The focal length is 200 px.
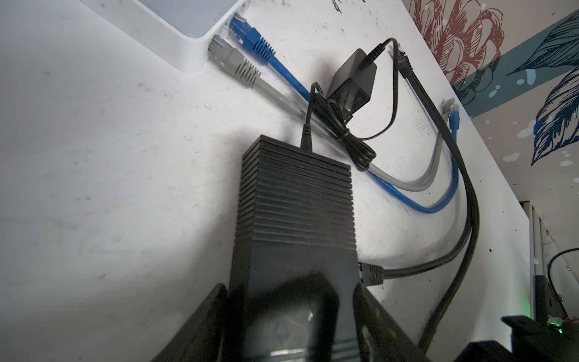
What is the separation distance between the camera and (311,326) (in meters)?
0.09

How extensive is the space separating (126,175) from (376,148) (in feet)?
0.66

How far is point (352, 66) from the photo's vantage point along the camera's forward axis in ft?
0.54

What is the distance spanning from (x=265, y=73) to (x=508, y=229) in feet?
1.49

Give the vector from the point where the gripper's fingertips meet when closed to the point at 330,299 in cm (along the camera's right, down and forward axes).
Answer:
(2.1, 0.4, 0.3)

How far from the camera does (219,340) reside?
86 millimetres

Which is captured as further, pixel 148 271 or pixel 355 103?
pixel 355 103

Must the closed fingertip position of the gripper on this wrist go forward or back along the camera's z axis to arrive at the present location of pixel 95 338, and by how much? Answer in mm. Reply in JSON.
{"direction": "back", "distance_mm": 21}

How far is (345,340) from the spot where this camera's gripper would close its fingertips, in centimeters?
3.4

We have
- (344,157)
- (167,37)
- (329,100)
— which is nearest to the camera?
(167,37)

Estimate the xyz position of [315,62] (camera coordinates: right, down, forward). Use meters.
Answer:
(0.027, -0.103, 0.196)

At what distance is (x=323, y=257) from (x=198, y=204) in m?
0.07

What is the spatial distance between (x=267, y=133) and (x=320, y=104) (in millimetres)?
46

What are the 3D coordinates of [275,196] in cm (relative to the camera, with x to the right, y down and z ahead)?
(-0.6, 0.9, 10.0)

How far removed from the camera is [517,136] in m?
0.44

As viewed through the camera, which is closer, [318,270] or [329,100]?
[318,270]

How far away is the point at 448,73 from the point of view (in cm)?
48.4

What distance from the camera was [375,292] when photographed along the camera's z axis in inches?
5.84

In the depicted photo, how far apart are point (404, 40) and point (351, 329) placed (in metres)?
0.44

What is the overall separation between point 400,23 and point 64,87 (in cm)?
49.3

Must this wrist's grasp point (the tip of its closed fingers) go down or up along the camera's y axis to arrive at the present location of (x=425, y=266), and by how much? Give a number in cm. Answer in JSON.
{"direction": "down", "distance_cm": 2.3}

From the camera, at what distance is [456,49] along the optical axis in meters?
0.46

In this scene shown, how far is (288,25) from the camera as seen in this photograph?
0.19 m

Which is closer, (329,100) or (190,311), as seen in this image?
(190,311)

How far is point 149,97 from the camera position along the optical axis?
4.19 inches

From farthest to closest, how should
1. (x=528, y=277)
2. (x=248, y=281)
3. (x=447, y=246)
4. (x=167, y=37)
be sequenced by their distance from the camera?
(x=528, y=277), (x=447, y=246), (x=167, y=37), (x=248, y=281)

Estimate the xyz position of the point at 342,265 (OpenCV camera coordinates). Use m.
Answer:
(0.028, 0.044, 0.107)
